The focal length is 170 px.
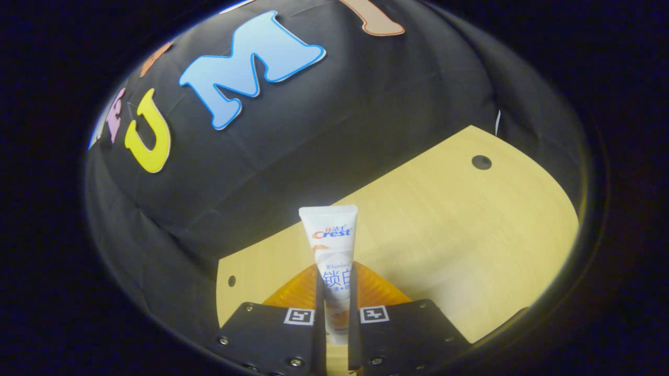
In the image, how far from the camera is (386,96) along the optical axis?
1.170 ft

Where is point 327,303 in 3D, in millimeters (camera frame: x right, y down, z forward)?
(-7, 102, 107)

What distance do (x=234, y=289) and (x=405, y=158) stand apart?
2.457ft

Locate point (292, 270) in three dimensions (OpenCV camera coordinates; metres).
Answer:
(-0.107, 0.225, 0.370)

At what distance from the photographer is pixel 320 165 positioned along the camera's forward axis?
443 mm

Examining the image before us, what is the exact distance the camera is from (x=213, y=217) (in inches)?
18.98

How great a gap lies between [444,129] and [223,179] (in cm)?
73.5

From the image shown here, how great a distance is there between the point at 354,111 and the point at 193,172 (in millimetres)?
503

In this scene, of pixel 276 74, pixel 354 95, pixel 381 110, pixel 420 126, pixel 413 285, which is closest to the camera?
pixel 413 285

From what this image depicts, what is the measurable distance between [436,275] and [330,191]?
15.02 inches

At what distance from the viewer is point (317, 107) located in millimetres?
346

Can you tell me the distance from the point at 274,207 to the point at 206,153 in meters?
0.282

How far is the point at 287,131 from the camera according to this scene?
370 mm

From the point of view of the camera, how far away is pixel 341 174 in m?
0.473

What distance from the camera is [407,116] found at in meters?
0.404

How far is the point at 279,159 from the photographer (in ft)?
1.347

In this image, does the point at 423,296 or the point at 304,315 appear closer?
the point at 304,315

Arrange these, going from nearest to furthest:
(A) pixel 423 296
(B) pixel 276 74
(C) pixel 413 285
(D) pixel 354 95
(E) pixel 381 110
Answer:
1. (A) pixel 423 296
2. (C) pixel 413 285
3. (B) pixel 276 74
4. (D) pixel 354 95
5. (E) pixel 381 110

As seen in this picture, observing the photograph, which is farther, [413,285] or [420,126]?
[420,126]

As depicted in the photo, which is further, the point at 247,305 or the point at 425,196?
the point at 425,196

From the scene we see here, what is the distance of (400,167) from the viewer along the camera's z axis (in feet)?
1.492

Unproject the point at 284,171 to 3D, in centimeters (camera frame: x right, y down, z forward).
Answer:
(-13.9, -6.3, 43.4)

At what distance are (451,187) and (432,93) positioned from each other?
13.38 inches
